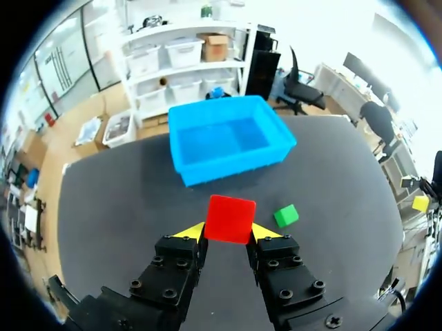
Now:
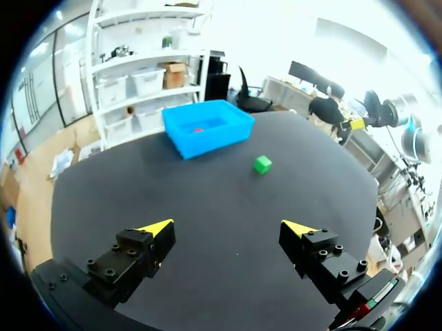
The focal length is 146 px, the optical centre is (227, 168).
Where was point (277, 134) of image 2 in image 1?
[323, 156]
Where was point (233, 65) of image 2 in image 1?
[284, 44]
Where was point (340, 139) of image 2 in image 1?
[384, 155]
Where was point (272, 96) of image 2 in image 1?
[323, 85]
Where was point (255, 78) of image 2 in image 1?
[307, 62]
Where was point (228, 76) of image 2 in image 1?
[278, 55]
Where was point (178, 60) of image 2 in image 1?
[221, 31]
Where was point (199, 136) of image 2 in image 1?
[206, 167]
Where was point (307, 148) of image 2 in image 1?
[352, 184]
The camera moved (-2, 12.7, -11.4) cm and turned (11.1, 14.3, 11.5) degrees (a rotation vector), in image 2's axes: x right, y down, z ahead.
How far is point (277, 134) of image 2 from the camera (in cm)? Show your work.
Match in image 1: (323, 156)
Lens distortion: too large to triangulate
Estimated depth ≈ 52.7 cm
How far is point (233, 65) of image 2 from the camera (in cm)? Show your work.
Match in image 1: (284, 44)
Lens distortion: too large to triangulate
Estimated depth ≈ 186.6 cm
